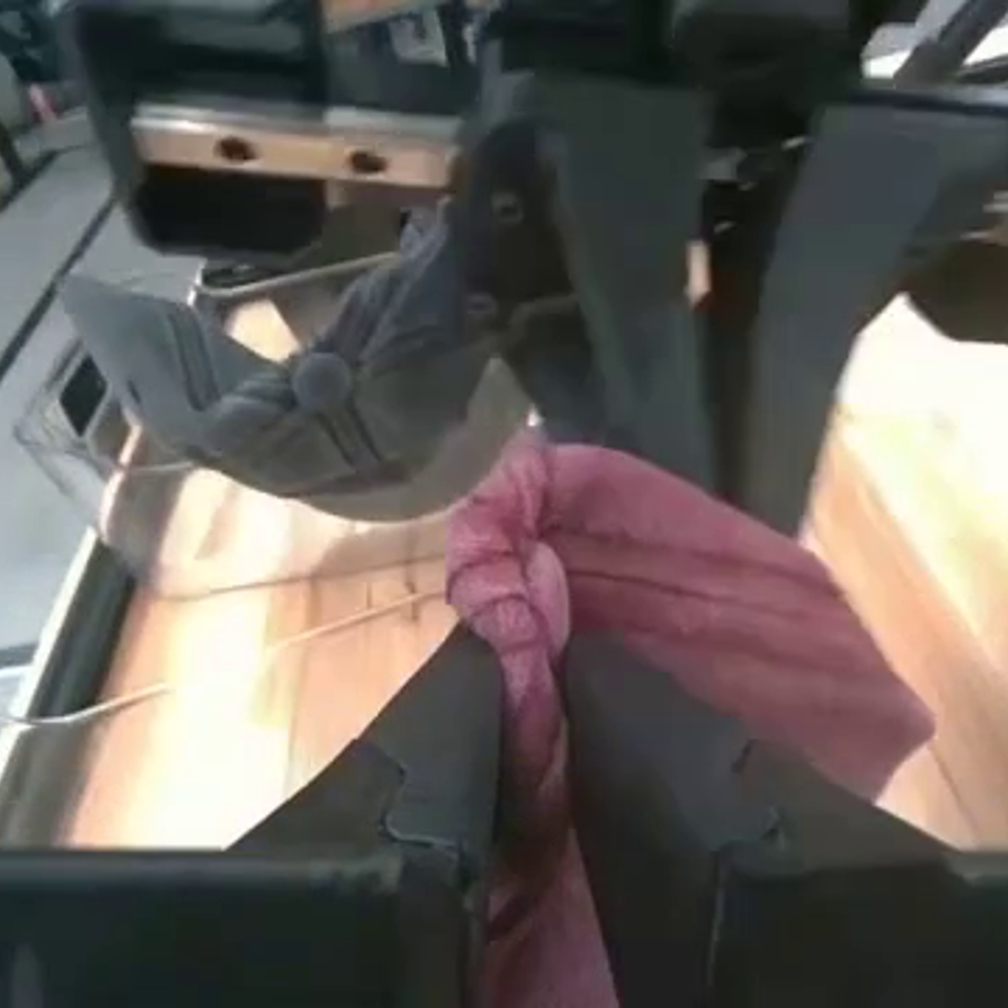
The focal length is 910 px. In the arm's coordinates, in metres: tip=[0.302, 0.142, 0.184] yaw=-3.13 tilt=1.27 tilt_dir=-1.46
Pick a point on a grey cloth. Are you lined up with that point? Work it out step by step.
Grey cloth: at (250, 418)
Where the gripper would land if lowered vertically: (534, 671)
Offset right in the picture ~ -0.084 m
Offset up in the picture ~ 0.154 m
Picture right, in the arm's axes = (cos(yaw), sin(yaw)) = (cos(-3.13), sin(-3.13)) = (-1.000, -0.012)
Picture up, in the arm's axes = (-sin(yaw), cos(yaw)) = (0.012, -1.000)
Move = offset right * picture right + offset up * picture up = -0.084 * (-1.000, -0.012) + 0.154 * (0.012, -1.000) = (0.086, -0.153) m
Goal = tip + move = (0.302, 0.142) + (0.086, -0.153) = (0.388, -0.011) m
Distance to move = sqrt(0.086**2 + (-0.153)**2) = 0.176 m
Lined up (within 0.02 m)? 0.176 >= 0.02, so no
